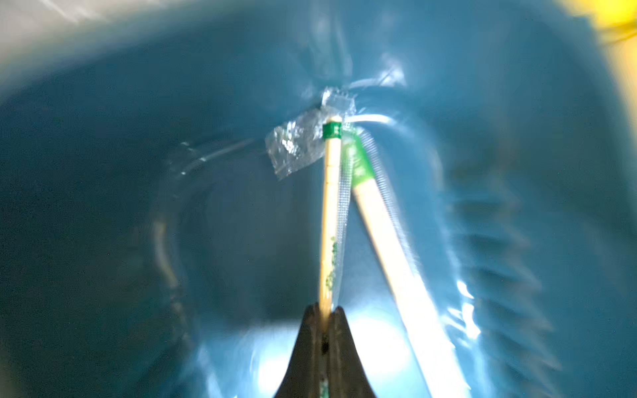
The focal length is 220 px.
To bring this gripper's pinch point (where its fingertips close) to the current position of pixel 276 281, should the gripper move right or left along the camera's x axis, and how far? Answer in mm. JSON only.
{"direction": "left", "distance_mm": 21}

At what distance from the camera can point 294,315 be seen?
0.366ft

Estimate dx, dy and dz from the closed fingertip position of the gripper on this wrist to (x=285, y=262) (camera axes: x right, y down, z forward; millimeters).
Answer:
(-17, -19, 16)

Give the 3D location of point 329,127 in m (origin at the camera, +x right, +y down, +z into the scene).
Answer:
(0.004, -0.026, 0.092)

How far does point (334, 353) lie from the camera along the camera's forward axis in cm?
6.9

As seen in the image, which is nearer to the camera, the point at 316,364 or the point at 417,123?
the point at 316,364

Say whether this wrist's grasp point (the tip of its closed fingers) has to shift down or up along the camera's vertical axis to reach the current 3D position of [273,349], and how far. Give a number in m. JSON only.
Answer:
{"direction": "down", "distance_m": 0.021}

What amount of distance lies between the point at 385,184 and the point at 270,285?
73 millimetres

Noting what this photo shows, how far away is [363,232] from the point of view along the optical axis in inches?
4.44

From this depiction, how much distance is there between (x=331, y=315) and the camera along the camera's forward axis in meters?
0.09

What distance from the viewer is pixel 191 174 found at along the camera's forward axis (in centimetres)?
10.5

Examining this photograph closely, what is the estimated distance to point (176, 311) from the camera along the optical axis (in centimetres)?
10.6

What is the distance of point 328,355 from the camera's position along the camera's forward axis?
0.240ft

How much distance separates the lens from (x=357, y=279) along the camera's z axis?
113 millimetres

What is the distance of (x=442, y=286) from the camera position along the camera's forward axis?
115 mm

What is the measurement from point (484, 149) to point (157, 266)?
145mm

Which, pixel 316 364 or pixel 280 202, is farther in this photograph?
pixel 280 202

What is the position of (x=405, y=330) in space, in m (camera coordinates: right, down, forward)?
(0.045, 0.066, 0.115)

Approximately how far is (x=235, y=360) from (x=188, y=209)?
0.07 meters

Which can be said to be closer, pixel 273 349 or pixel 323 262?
pixel 323 262

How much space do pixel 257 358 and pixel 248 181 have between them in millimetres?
82

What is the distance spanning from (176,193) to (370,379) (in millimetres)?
130

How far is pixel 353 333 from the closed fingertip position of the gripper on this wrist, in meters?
0.03

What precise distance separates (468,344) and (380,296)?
0.05 metres

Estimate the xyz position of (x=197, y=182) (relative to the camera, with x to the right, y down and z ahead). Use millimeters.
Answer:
(-58, -5, 106)

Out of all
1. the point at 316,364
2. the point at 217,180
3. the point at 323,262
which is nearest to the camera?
the point at 316,364

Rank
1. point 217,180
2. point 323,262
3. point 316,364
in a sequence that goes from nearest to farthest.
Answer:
1. point 316,364
2. point 323,262
3. point 217,180
